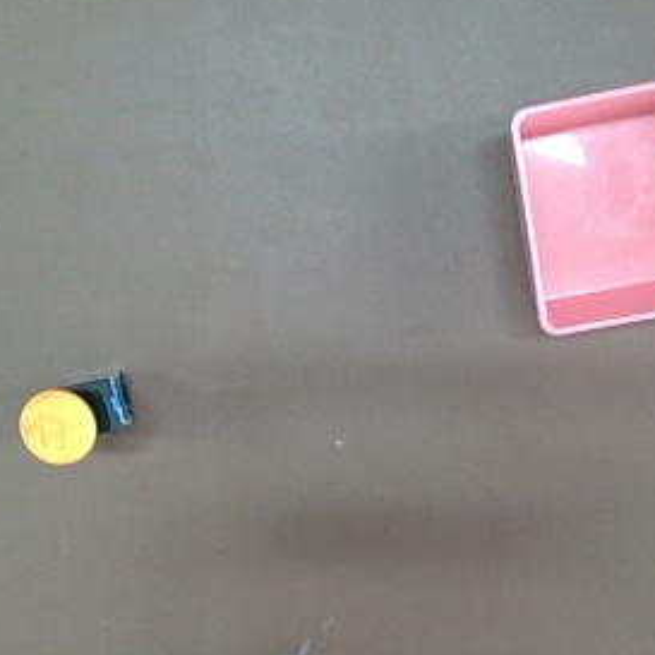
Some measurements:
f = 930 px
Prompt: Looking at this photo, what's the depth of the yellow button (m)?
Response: That's 0.472 m.

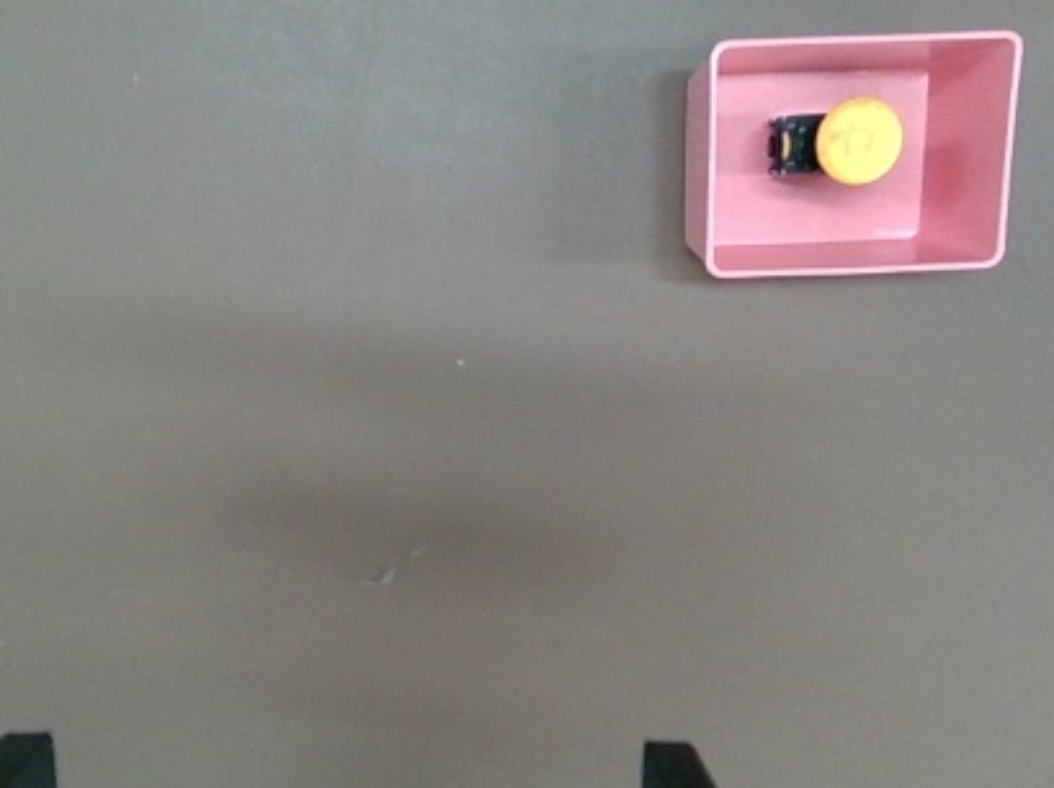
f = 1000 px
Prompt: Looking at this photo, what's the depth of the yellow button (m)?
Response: That's 0.450 m.

